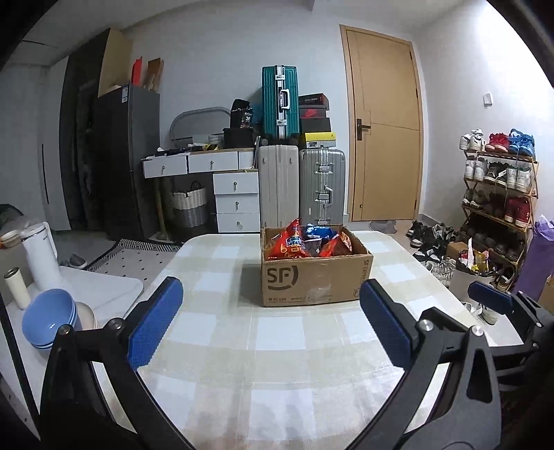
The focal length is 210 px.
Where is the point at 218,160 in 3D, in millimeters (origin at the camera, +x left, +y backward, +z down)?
(526, -1947, -549)

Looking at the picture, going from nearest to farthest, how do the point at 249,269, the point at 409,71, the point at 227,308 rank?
the point at 227,308 → the point at 249,269 → the point at 409,71

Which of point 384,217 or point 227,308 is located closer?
point 227,308

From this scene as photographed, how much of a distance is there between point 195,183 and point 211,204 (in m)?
0.29

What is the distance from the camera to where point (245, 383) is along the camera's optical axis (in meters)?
0.26

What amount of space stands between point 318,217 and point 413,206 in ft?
5.70

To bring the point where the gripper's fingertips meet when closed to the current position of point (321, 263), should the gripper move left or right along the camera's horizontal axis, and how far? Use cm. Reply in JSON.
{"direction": "right", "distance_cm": 9.9}

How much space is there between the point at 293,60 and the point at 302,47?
249 millimetres

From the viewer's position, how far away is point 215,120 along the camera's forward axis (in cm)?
217.6

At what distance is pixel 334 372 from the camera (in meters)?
0.27

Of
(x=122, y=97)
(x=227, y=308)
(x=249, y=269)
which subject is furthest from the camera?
(x=122, y=97)

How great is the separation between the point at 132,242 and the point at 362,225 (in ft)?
9.28

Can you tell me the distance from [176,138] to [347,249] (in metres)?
2.39

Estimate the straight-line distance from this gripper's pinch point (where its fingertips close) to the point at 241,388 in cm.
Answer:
26.6

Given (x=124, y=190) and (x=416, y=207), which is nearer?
(x=124, y=190)

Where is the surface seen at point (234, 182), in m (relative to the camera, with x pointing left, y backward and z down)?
(0.382, -2.046, -0.344)

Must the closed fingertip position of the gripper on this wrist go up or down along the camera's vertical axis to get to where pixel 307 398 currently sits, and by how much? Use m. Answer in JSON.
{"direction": "down", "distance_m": 0.236}

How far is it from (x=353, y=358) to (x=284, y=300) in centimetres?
20.0

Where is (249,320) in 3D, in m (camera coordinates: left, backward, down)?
(0.051, -0.410, 0.215)

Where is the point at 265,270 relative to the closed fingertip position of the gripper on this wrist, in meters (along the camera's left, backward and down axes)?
(0.016, -0.289, 0.071)

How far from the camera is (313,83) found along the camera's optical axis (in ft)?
7.26

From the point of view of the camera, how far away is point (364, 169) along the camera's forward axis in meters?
2.54

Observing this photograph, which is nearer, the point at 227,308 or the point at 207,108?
the point at 227,308

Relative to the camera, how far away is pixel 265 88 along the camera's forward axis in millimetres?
1879

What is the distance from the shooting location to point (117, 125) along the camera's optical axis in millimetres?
1583

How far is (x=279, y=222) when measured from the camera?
7.231 feet

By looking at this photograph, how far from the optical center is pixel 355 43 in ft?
6.58
